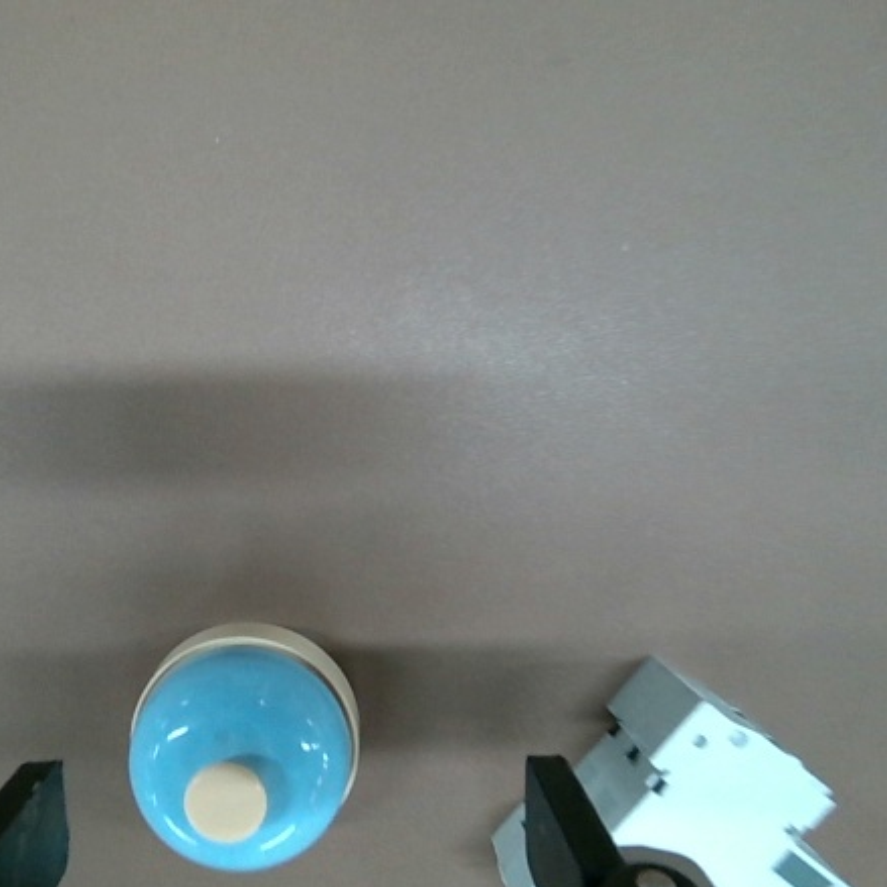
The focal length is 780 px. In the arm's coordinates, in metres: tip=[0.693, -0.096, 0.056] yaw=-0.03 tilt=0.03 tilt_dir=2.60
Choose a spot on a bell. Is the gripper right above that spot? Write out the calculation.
Bell: pixel (245, 744)
Where the gripper would land: (304, 714)
Offset right in the image ≈ -0.014 m
Offset up in the image ≈ -0.005 m
Image right, in the arm's axes = (cos(yaw), sin(yaw)) = (cos(-0.03), sin(-0.03)) = (1.000, -0.030)
Image up, in the arm's axes = (-sin(yaw), cos(yaw)) = (0.030, 1.000)
Move = offset right × image right + offset up × image up = -0.014 × (1.000, -0.030) + (-0.005) × (0.030, 1.000) = (-0.014, -0.005) m
Target = tip + move = (0.693, -0.096) + (-0.014, -0.005) = (0.679, -0.101) m
Length of the move = √((-0.014)² + (-0.005)²) = 0.015 m
Lined up (within 0.02 m)? 0.015 < 0.02, so yes
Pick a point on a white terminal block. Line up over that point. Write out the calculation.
White terminal block: pixel (685, 799)
Where the gripper would land: (304, 714)
Offset right in the image ≈ 0.094 m
Offset up in the image ≈ -0.020 m
Image right, in the arm's axes = (cos(yaw), sin(yaw)) = (cos(-0.03), sin(-0.03)) = (1.000, -0.030)
Image up, in the arm's axes = (-sin(yaw), cos(yaw)) = (0.030, 1.000)
Move = offset right × image right + offset up × image up = 0.094 × (1.000, -0.030) + (-0.020) × (0.030, 1.000) = (0.093, -0.023) m
Target = tip + move = (0.693, -0.096) + (0.093, -0.023) = (0.786, -0.119) m
Length of the move = √(0.093² + (-0.023)²) = 0.096 m
Lined up before the move (within 0.02 m)? 0.096 ≥ 0.02, so no
